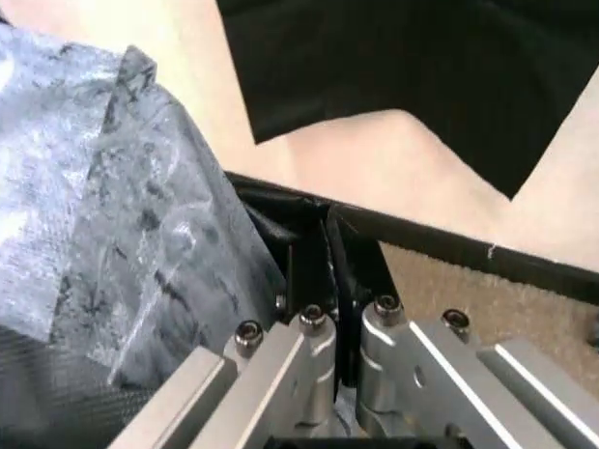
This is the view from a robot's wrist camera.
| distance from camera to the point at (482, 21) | 233mm |
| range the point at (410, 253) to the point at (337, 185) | 149mm |
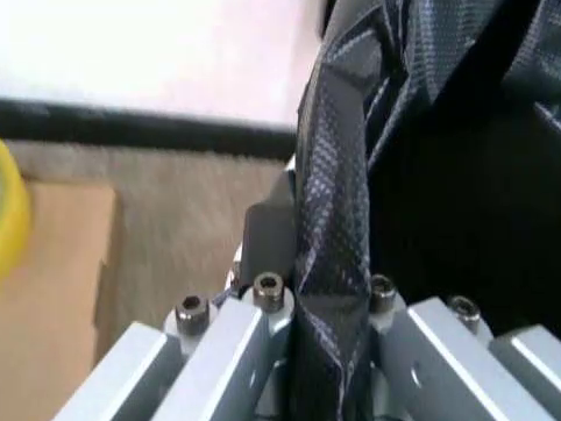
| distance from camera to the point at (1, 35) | 360mm |
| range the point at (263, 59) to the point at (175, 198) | 175mm |
